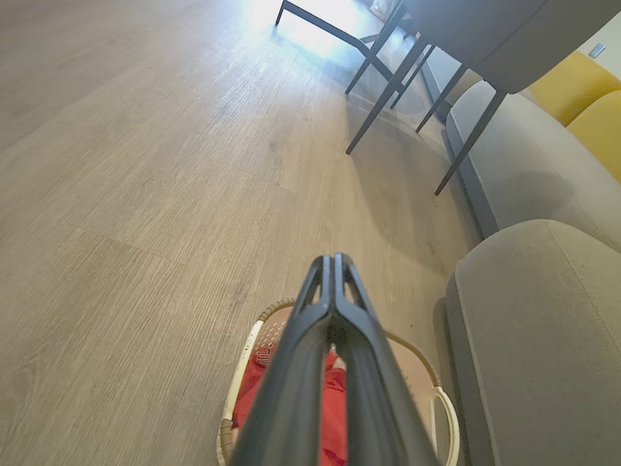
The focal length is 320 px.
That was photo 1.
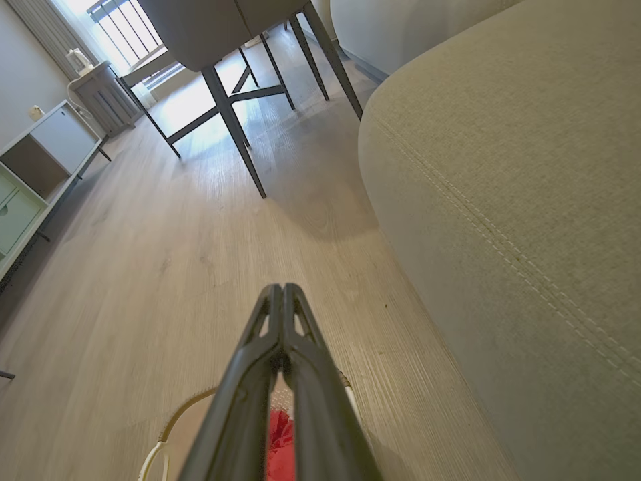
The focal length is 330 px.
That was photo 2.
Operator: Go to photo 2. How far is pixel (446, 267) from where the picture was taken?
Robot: 33.1 centimetres.
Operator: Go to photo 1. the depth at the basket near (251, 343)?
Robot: 38.1 centimetres.
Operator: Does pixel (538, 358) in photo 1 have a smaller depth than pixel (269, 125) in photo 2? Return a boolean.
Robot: True
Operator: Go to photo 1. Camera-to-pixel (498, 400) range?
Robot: 49.5 centimetres.
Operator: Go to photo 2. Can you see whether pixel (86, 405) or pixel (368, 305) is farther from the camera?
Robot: Pixel (86, 405).
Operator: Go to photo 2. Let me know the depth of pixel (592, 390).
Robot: 20.1 centimetres.
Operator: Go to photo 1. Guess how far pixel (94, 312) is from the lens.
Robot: 49.2 centimetres.
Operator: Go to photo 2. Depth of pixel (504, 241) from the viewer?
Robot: 24.0 centimetres.
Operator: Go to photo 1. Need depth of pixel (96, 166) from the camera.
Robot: 66.1 centimetres.
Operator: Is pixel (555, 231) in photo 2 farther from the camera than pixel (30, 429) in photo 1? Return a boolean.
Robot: False
